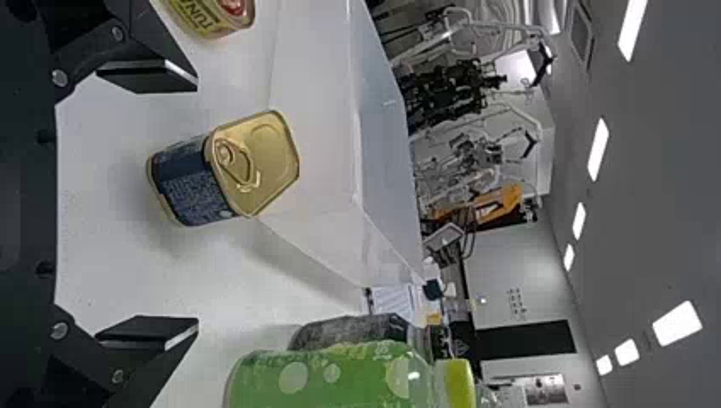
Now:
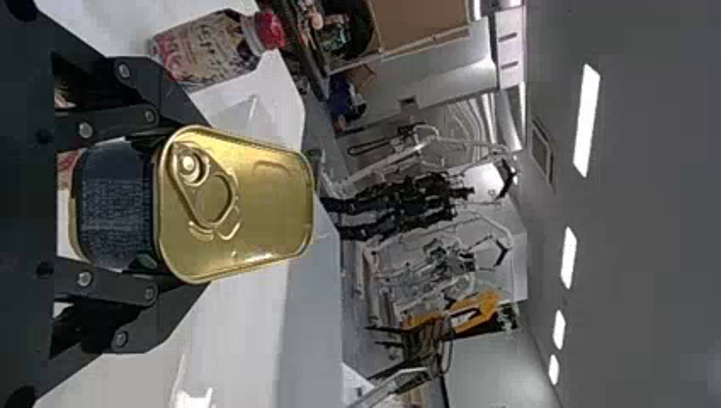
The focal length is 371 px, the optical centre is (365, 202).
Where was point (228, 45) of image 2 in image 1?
out of view
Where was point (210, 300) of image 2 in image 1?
[312, 146]
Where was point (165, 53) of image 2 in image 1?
out of view
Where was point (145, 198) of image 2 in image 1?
moved
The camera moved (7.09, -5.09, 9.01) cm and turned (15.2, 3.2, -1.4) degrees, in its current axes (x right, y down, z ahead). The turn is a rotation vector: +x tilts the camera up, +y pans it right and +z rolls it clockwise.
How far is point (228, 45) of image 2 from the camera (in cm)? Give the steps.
Same point in image 1: out of view, so can't triangulate
Depth by eye ≈ 37.3 cm
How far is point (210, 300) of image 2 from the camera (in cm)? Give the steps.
Same point in image 1: (312, 146)
Lens distortion: small
Corrected for the turn = (312, 146) rotated by (-15.2, -3.2, 1.4) degrees = (291, 243)
Shift in x = 291 − 210 = 81 px
Pixels from centre = 291 − 365 = -74 px
Depth = (focal length × move right − pixels from centre × move ahead) / shift = (371 × 7.09 − (-74) × 9.01) / 81 = (2630.39 − (-666.74)) / 81 = 3297.13 / 81 = 40.7 cm
